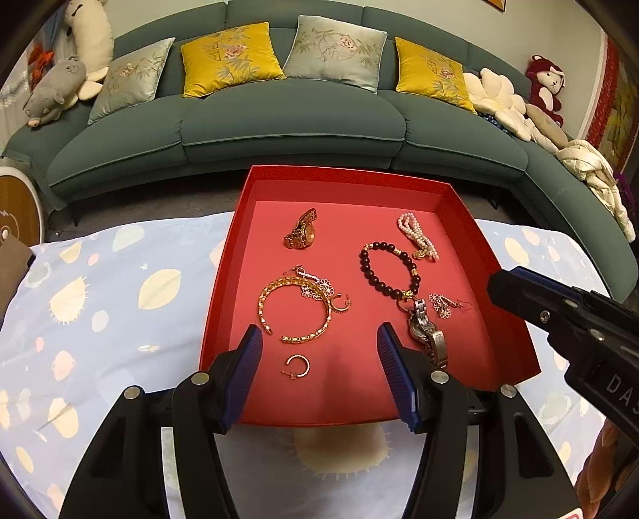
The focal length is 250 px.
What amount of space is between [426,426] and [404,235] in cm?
23.3

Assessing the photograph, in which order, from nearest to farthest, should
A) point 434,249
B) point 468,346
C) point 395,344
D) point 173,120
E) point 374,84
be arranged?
point 395,344 → point 468,346 → point 434,249 → point 173,120 → point 374,84

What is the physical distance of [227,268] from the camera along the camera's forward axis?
175 mm

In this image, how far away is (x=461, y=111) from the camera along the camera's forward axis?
0.80m

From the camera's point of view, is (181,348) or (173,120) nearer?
(181,348)

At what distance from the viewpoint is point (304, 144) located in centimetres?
65.9

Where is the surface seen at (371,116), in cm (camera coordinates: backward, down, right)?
(-65.4, -47.1, 15.8)

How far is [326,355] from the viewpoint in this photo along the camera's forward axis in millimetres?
178

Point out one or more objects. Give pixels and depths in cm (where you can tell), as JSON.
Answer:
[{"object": "red tray", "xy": [227, 256], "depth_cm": 17.4}, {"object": "hoop earring", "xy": [297, 365]}, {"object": "gold bangle", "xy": [295, 311]}, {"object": "teal sofa", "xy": [287, 119], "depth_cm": 61.3}, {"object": "pearl bracelet", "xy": [417, 236]}, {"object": "dark bead bracelet", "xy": [389, 269]}]

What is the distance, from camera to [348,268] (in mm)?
232

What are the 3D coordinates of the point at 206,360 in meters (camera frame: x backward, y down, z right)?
(-0.125, 0.053, -0.066)

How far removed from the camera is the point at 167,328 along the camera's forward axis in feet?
0.57

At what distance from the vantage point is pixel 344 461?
0.13 metres

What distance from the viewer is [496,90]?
86.7 cm

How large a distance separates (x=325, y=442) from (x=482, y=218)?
1209 millimetres

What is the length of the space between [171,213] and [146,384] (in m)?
0.88

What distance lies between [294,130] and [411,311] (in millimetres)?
622

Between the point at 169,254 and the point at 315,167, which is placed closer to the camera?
the point at 169,254
